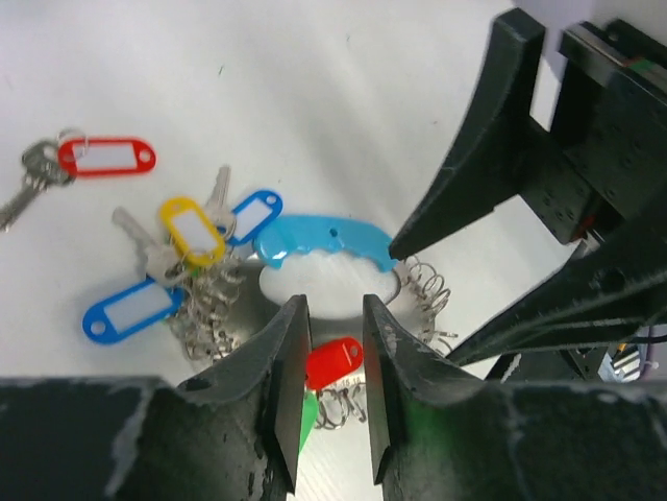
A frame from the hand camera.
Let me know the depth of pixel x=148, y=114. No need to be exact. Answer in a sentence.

Measured from the camera, pixel x=148, y=114 is 244 millimetres away.

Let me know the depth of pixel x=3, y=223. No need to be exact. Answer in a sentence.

Measured from the camera, pixel x=3, y=223 is 190 millimetres away.

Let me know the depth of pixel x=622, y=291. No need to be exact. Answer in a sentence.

Measured from the camera, pixel x=622, y=291 is 129 millimetres away.

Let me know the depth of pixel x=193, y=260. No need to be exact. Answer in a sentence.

Measured from the camera, pixel x=193, y=260 is 222 millimetres away.

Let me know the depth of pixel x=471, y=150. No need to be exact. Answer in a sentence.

Measured from the camera, pixel x=471, y=150 is 177 millimetres away.

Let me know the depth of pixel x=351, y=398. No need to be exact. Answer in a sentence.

Measured from the camera, pixel x=351, y=398 is 262 millimetres away.

